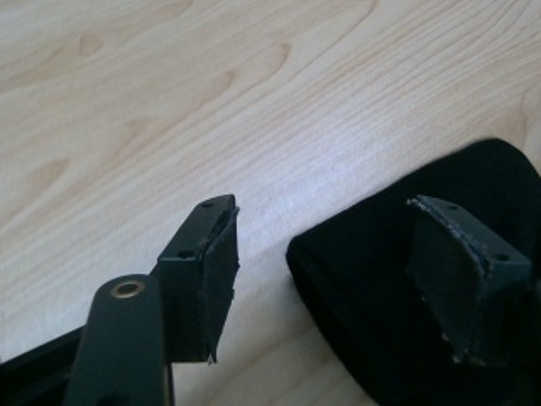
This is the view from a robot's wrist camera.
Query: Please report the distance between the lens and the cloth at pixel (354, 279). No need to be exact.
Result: 111 mm
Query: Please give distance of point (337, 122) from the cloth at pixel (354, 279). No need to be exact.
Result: 80 mm
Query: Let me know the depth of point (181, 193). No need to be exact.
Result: 148 mm
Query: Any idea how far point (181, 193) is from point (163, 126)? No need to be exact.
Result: 36 mm
